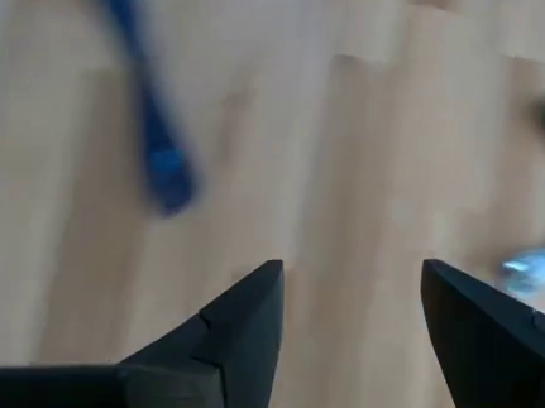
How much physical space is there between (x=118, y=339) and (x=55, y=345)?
0.03 meters

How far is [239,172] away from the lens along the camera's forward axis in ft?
0.81

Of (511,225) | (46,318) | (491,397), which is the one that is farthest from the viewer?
(511,225)

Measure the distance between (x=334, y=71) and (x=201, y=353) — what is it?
0.23 metres

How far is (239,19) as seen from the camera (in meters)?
0.26

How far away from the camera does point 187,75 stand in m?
0.25

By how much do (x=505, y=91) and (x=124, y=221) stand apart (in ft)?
0.86

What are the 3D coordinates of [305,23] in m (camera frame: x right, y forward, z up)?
(0.022, 0.260, 0.115)

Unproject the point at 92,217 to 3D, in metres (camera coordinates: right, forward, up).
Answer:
(-0.098, 0.240, -0.008)

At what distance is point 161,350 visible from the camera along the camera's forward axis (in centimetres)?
6.4

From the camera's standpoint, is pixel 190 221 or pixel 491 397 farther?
pixel 190 221

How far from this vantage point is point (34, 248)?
236 mm

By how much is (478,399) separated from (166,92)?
0.745 feet

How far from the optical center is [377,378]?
9.62 inches

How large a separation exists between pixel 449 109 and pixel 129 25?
0.671 feet

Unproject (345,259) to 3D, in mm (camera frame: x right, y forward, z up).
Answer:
(46, 249, -34)

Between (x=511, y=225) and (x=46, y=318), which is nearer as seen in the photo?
(x=46, y=318)

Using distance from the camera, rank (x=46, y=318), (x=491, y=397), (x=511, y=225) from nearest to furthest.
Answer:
(x=491, y=397)
(x=46, y=318)
(x=511, y=225)

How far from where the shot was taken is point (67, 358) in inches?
9.16

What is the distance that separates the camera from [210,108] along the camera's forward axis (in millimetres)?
250

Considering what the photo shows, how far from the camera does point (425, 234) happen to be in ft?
0.83

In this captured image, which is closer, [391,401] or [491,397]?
[491,397]

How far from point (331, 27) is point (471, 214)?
15.2 centimetres
